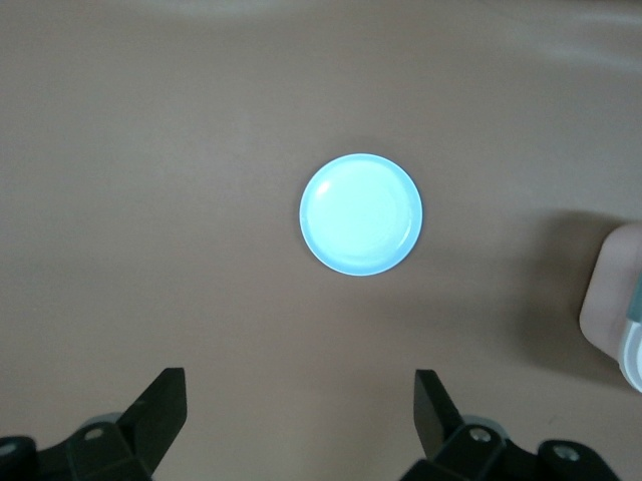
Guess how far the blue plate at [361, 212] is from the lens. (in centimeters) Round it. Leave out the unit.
61

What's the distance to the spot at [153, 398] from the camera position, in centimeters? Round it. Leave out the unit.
12

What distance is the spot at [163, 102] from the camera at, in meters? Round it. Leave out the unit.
0.61

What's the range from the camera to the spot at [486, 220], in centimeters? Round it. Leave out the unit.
60

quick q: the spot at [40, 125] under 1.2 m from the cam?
Yes

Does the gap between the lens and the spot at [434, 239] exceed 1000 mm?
No

